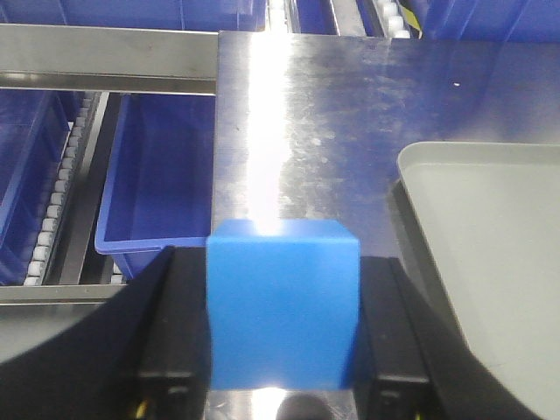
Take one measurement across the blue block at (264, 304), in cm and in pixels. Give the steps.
Real size ≈ 3.3 cm
Edge pixels: (208, 304), (358, 304)
Size in pixels = 358 - 208 = 150 px
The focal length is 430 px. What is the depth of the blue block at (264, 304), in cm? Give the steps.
Distance from the camera = focal length × real size / size in pixels = 430 × 3.3 / 150 = 9.5 cm
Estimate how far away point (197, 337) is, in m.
0.084
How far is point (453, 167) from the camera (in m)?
0.363
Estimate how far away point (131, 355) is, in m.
0.074
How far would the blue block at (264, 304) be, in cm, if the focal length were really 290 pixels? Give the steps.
Distance from the camera = focal length × real size / size in pixels = 290 × 3.3 / 150 = 6.4 cm
